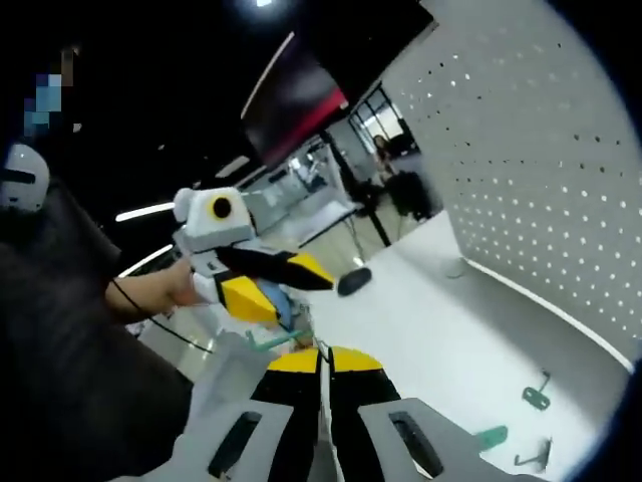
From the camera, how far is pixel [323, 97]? 534 millimeters.
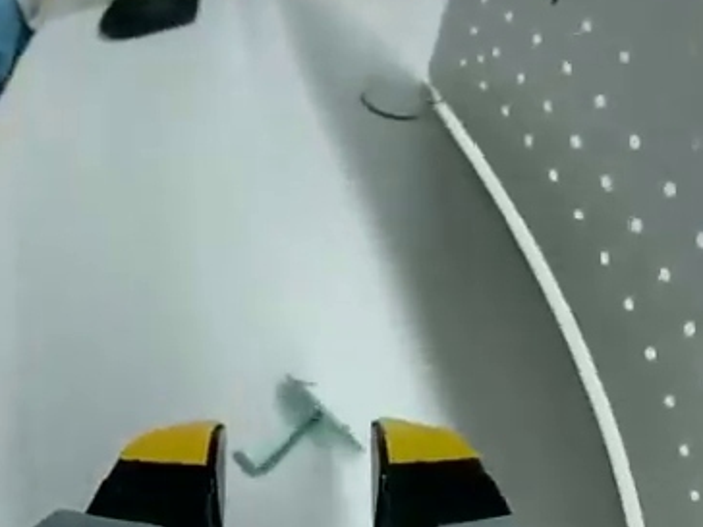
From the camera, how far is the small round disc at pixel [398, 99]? 288 millimeters.
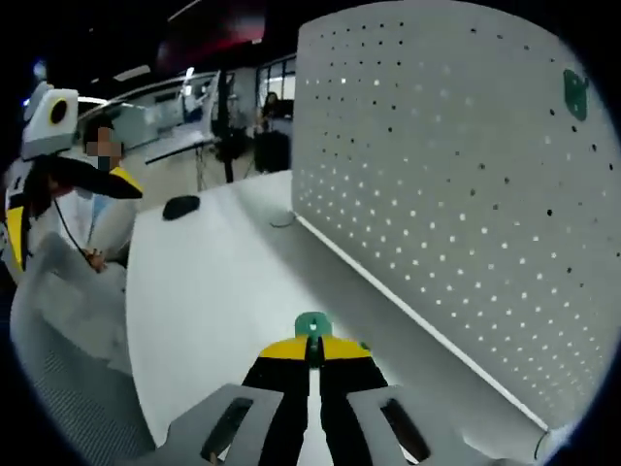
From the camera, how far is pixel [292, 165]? 362 millimeters.
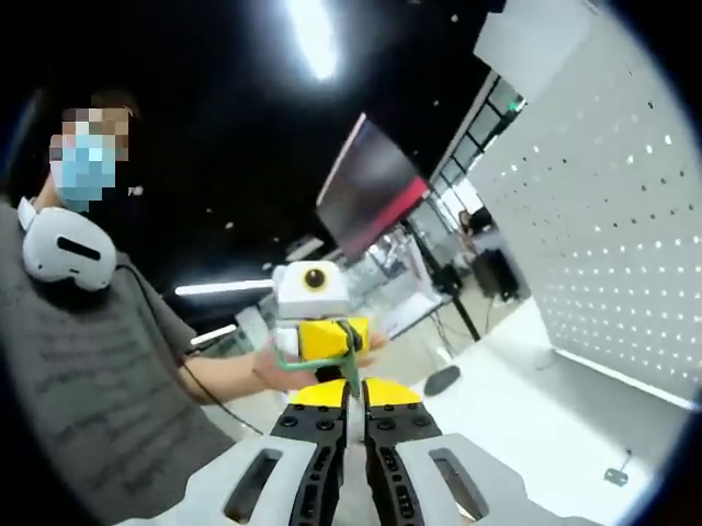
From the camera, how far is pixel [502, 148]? 212 millimeters.
